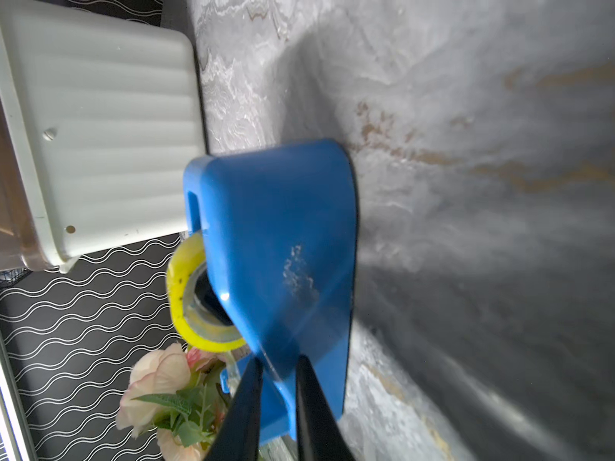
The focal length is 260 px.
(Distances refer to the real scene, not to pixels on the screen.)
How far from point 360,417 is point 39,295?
28.95 inches

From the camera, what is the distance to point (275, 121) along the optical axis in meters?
0.122

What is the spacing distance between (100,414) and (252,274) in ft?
2.799

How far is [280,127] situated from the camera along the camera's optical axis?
120 millimetres

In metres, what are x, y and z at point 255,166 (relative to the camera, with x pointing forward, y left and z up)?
(0.074, 0.016, 0.017)

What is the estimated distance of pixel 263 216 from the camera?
0.073 m

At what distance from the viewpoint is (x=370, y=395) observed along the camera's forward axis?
0.330ft

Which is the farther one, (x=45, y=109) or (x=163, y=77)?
(x=163, y=77)

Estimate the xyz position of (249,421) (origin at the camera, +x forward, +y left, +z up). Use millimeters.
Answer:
(66, 15, -46)

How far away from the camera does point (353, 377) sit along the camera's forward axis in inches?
4.24

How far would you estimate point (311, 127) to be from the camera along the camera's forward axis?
10.1cm

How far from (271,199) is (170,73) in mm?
205

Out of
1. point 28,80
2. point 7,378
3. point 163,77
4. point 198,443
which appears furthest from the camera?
point 7,378

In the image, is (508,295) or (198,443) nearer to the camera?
(508,295)

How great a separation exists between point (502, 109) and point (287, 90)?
0.264 ft

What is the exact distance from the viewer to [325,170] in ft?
0.267

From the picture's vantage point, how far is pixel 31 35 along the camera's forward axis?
15.0 cm
